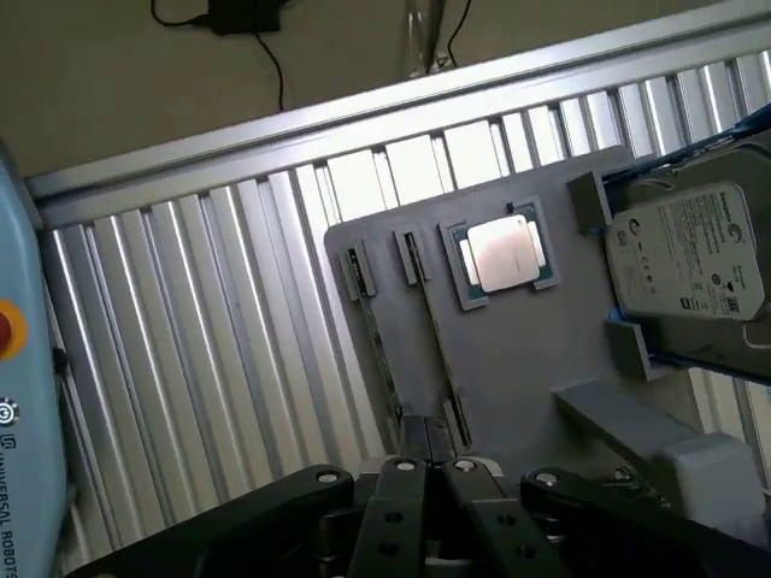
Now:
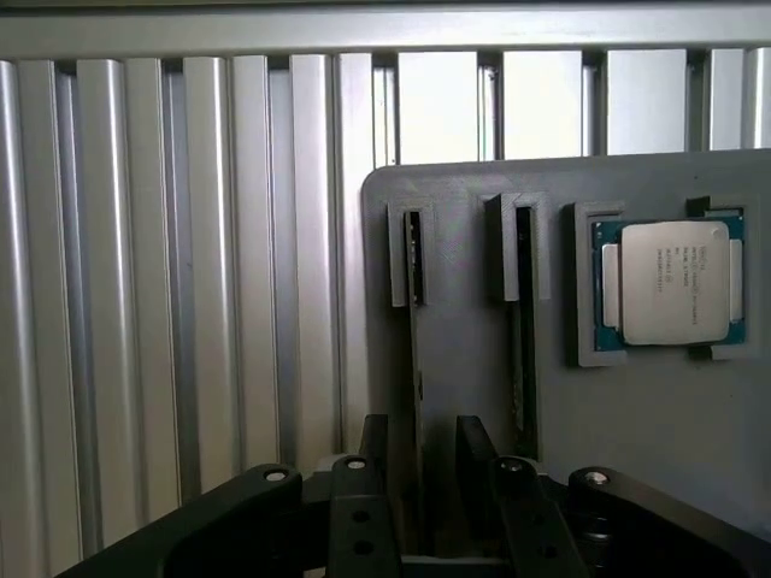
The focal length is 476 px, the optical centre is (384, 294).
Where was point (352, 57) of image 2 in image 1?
[303, 168]
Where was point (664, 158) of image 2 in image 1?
[487, 184]
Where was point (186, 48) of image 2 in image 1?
[209, 185]
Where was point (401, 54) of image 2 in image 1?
[328, 160]
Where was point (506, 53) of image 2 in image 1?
[387, 146]
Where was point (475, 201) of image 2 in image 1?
[388, 233]
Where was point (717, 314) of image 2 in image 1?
[531, 264]
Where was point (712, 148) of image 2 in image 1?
[516, 171]
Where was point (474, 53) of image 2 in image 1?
[369, 150]
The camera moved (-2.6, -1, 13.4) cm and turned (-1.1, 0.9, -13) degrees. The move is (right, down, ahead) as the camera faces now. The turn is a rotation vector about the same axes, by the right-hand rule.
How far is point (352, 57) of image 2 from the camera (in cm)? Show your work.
In image 1: (303, 168)
Lens distortion: small
Without the rotation = (303, 168) rotated by (1.1, -0.9, 13) degrees = (327, 142)
Parallax in y = 142 - 57 = 85 px
Pixels from centre = 142 - 294 = -152 px
Depth = (focal length * move down - pixels from centre * move ahead) / parallax = (476 * (-1) - (-152) * 13.4) / 85 = (-476 - (-2036.8)) / 85 = 1560.8 / 85 = 18.4 cm
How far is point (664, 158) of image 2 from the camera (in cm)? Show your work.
In image 1: (487, 184)
Lens distortion: small
Without the rotation = (487, 184) rotated by (1.1, -0.9, 13) degrees = (503, 200)
Parallax in x = 503 - 664 = -161 px
Pixels from centre = 503 - 384 = 119 px
Depth = (focal length * move right - pixels from centre * move ahead) / parallax = (476 * (-2.6) - 119 * 13.4) / (-161) = (-1237.6 - 1594.6) / (-161) = -2832.2 / (-161) = 17.6 cm
